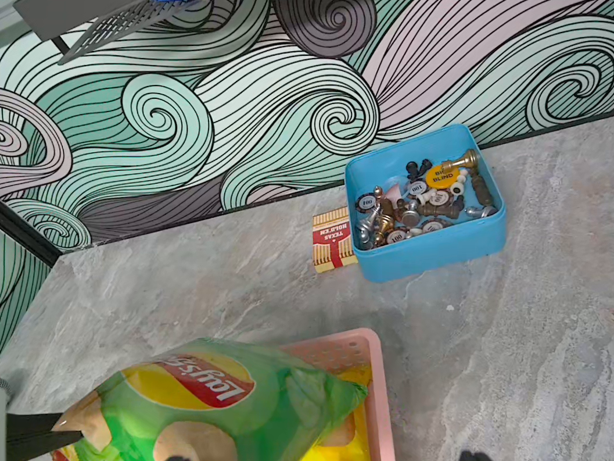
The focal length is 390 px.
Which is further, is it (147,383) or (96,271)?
(96,271)

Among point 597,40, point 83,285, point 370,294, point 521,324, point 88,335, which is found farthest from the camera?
point 83,285

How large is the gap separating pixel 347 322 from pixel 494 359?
168mm

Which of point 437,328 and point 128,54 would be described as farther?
point 128,54

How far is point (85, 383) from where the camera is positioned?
0.573m

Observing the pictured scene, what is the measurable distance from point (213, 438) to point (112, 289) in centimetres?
55.3

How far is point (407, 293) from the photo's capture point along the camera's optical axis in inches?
18.84

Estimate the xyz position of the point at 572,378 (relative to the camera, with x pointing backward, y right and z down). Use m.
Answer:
(-0.357, 0.252, 0.131)

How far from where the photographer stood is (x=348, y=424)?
1.160ft

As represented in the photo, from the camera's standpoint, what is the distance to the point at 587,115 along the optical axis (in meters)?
0.612

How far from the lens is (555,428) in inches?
13.27

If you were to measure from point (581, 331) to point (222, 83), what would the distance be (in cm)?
55.7

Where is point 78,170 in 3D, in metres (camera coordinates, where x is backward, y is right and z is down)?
(-0.735, -0.418, -0.101)

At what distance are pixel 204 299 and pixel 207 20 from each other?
36.9cm

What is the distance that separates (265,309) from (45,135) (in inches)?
19.25

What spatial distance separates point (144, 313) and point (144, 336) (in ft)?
0.146

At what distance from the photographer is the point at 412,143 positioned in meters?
0.593

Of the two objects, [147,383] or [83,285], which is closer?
[147,383]

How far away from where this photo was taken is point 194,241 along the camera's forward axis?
0.690 metres

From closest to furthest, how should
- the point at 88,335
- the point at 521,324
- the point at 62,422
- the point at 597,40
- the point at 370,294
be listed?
the point at 62,422, the point at 521,324, the point at 370,294, the point at 597,40, the point at 88,335

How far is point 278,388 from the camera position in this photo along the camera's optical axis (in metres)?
0.266

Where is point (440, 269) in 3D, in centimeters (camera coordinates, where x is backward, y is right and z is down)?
(-48.2, 16.7, 4.6)

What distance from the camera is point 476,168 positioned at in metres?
0.548
